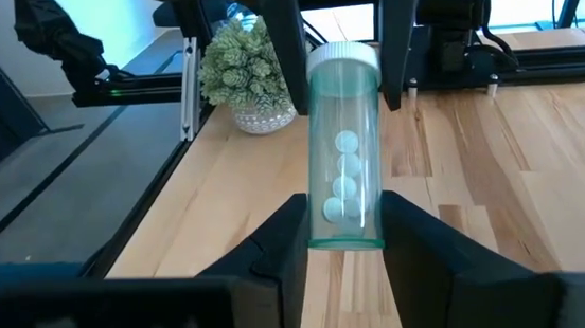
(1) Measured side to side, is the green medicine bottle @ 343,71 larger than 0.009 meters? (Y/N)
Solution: Y.
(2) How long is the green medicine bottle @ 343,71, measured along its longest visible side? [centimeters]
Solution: 6.6 centimeters.
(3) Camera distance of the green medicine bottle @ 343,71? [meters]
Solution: 0.113 meters.
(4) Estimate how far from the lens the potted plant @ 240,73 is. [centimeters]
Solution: 39.0 centimeters.
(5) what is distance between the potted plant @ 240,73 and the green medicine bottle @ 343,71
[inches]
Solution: 11.7 inches.
